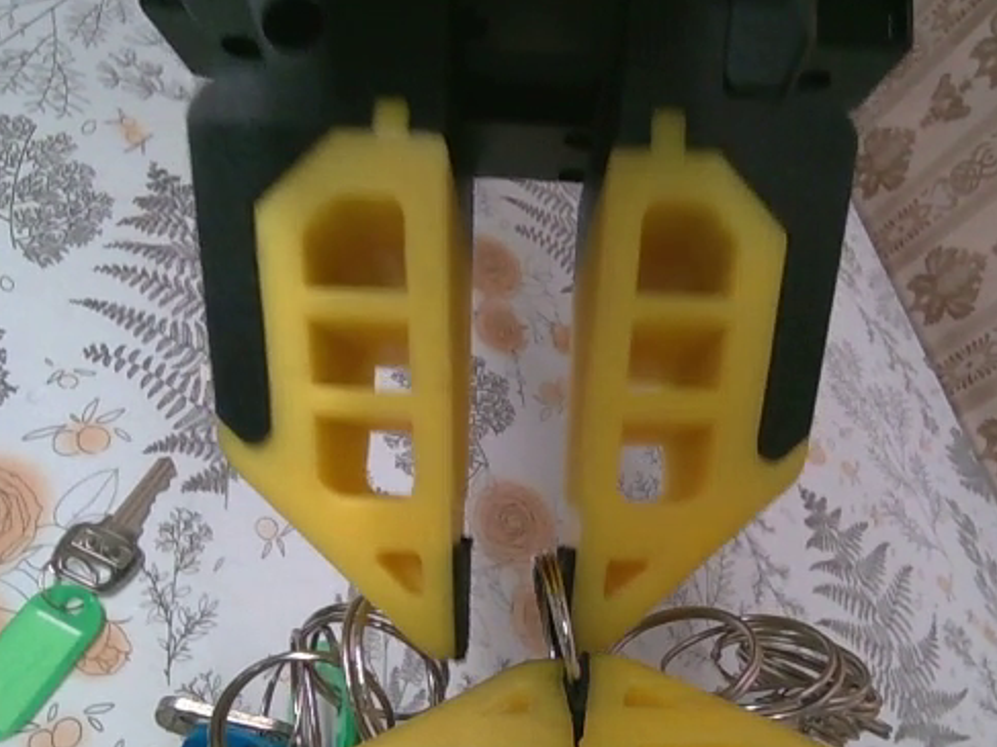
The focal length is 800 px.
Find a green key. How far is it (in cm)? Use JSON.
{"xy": [11, 682], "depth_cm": 23.0}
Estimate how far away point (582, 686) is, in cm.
8.2
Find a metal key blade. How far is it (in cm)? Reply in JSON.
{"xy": [129, 518], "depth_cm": 27.2}
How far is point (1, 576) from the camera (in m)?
0.245
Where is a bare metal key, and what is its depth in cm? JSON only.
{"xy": [97, 555], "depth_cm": 26.0}
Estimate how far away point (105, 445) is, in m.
0.280
